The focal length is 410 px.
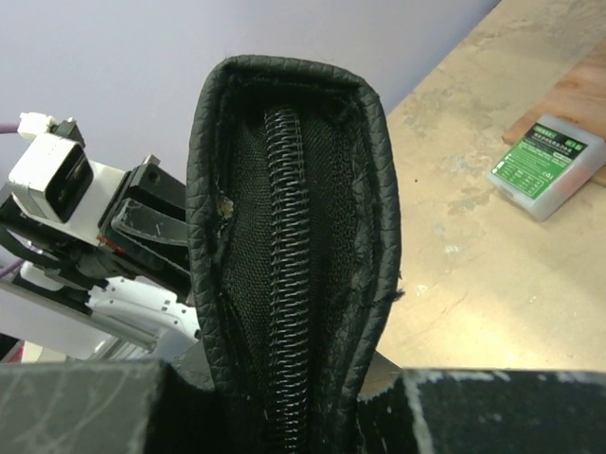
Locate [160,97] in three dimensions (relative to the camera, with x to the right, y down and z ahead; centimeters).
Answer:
(-23.0, -20.8, 65.8)

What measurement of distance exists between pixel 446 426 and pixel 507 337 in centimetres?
49.9

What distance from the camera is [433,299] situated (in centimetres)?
54.3

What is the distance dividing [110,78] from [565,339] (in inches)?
27.06

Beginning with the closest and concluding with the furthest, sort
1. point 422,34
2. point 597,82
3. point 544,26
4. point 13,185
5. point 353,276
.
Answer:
point 353,276
point 13,185
point 597,82
point 544,26
point 422,34

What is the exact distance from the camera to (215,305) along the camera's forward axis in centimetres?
6.6

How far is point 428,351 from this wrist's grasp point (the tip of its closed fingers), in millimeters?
416

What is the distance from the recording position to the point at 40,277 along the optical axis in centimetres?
53.1

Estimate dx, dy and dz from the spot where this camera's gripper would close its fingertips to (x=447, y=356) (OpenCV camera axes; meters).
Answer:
(0.179, 0.127, 0.346)

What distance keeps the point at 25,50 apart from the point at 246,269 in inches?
26.27

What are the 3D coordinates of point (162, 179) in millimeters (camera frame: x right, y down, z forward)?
(-98, -33, 284)

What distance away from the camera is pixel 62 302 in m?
0.583

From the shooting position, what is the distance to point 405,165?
2.313 feet

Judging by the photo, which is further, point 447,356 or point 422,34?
point 422,34

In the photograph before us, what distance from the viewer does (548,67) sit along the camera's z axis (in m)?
0.629

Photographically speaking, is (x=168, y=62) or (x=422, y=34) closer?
(x=168, y=62)

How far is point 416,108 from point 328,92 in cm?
75.1

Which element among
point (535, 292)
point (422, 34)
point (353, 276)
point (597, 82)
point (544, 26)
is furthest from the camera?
point (422, 34)

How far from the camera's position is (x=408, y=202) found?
0.658 meters

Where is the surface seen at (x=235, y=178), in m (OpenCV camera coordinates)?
(-0.012, -0.009, 0.072)

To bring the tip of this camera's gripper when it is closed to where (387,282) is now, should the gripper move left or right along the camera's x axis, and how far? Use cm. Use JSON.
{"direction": "right", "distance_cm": 1.9}

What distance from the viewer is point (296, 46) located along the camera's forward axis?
2.310ft

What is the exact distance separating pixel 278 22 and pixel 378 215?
0.691 meters

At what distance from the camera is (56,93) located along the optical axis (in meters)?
0.598

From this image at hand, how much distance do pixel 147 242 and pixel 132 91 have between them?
454 millimetres

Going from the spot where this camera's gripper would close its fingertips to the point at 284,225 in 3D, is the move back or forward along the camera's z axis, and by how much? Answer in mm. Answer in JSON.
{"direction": "back", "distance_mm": 75}

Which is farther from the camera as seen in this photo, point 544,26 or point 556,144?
point 544,26
